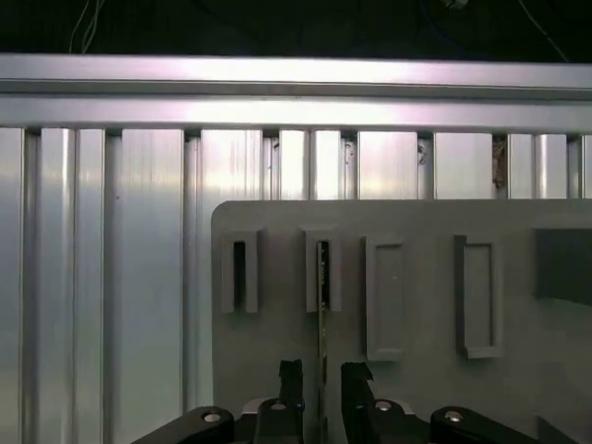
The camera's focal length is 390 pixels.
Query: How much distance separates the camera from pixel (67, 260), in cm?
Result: around 19.4 cm
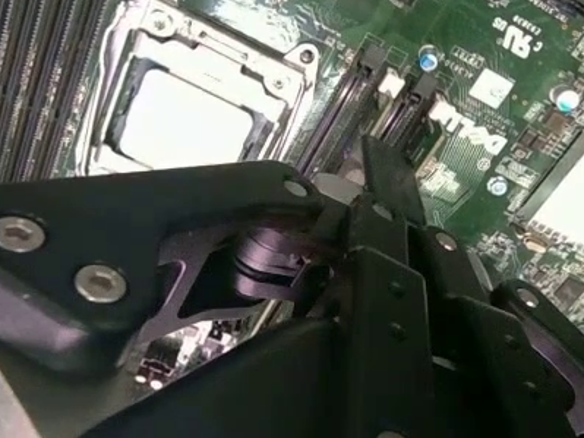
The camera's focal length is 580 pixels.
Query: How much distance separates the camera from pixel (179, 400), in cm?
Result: around 6.9 cm
